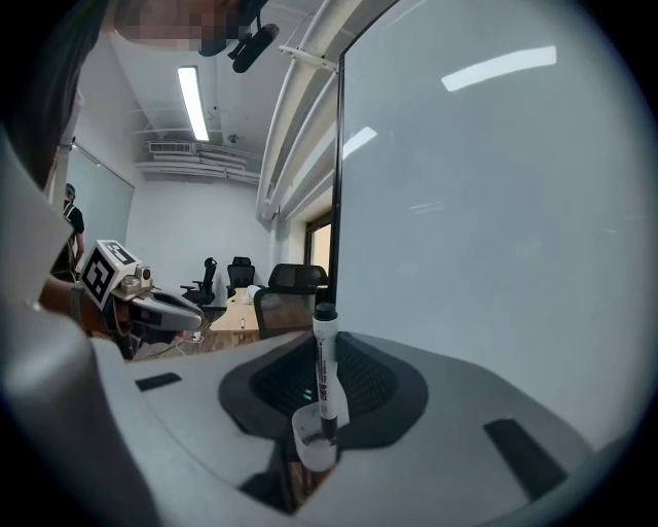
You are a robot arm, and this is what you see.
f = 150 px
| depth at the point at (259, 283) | 294.9 centimeters |
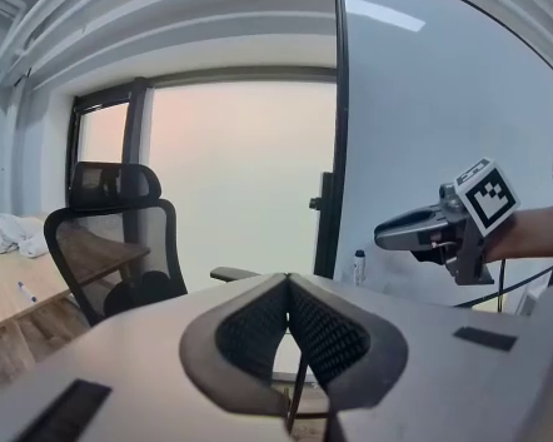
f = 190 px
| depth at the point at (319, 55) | 70.7 centimeters |
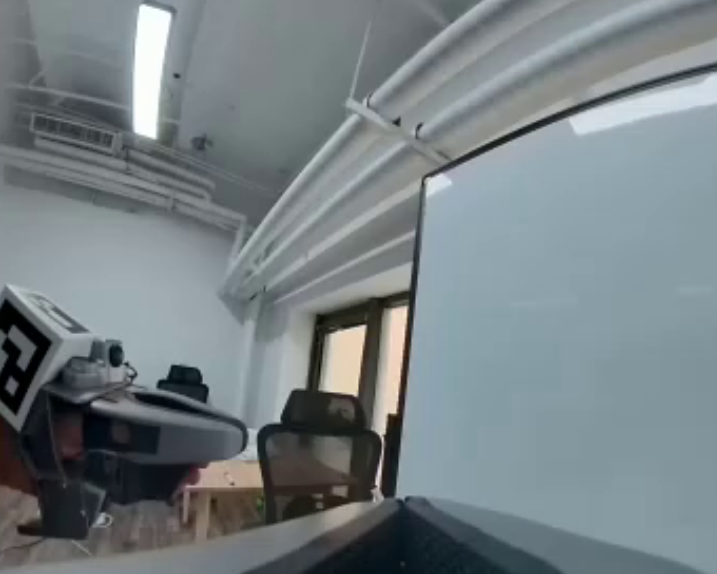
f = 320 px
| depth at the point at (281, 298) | 309.2 centimeters |
